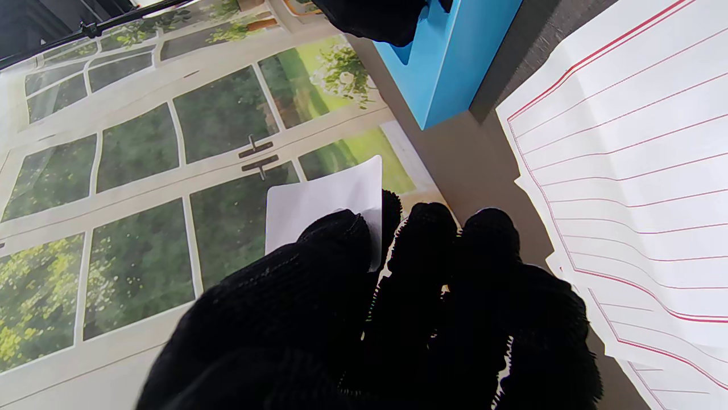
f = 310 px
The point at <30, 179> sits 56 cm from the camera.
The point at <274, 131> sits 60 cm from the camera.
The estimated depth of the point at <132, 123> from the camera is 61 cm.
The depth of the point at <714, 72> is 12 cm.
